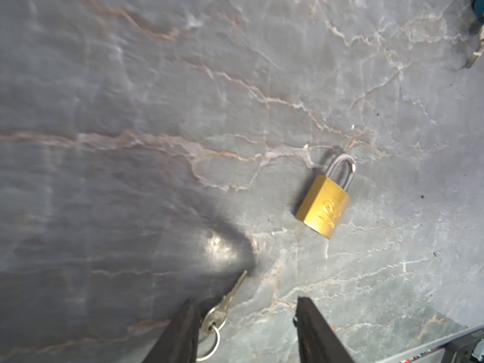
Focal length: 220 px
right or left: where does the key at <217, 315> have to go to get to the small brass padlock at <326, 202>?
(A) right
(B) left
(A) right
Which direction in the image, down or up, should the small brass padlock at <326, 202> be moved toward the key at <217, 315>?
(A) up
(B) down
(B) down
